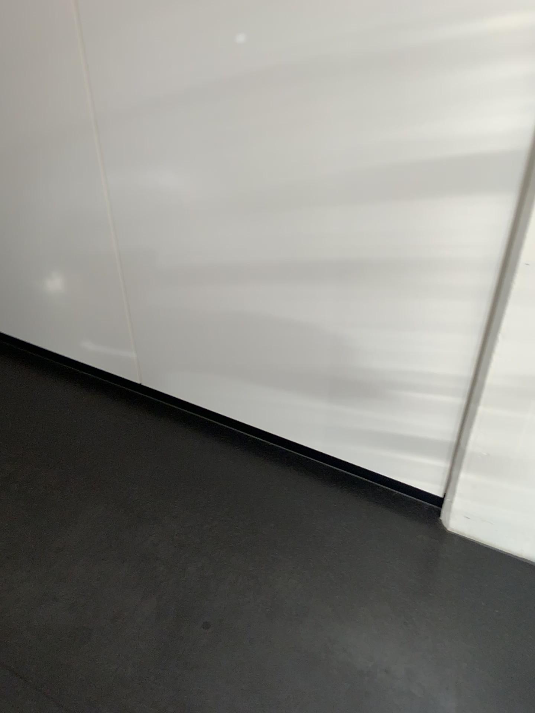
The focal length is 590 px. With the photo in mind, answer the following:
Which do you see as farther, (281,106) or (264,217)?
(264,217)

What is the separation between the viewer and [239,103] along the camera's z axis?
138cm

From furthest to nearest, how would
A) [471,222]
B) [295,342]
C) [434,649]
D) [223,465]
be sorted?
[223,465] > [295,342] > [434,649] > [471,222]

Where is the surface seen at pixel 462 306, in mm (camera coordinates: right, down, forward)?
(453, -113, 1383)

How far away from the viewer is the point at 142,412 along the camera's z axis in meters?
2.16

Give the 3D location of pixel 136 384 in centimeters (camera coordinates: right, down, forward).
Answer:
(-49, 11, 217)

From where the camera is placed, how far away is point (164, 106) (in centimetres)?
148

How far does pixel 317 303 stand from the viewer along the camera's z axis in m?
1.58

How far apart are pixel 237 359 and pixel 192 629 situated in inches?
30.4

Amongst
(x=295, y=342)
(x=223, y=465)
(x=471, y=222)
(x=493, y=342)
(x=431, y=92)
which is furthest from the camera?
(x=223, y=465)

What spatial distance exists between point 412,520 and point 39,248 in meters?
1.52

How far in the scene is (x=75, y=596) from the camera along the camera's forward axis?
1.56m

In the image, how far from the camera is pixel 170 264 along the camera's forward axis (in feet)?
5.80

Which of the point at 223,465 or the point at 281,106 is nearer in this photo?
the point at 281,106

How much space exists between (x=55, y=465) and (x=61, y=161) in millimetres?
956

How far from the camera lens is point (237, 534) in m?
1.71

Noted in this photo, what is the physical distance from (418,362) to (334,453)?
0.49 metres

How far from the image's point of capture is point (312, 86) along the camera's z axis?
127cm

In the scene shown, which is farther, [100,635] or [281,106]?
[100,635]

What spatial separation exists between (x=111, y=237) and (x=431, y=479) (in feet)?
3.97

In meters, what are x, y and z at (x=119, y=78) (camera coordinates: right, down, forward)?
(-0.38, -0.70, 1.50)

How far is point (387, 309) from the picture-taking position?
1484mm

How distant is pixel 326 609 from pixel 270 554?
0.72 ft
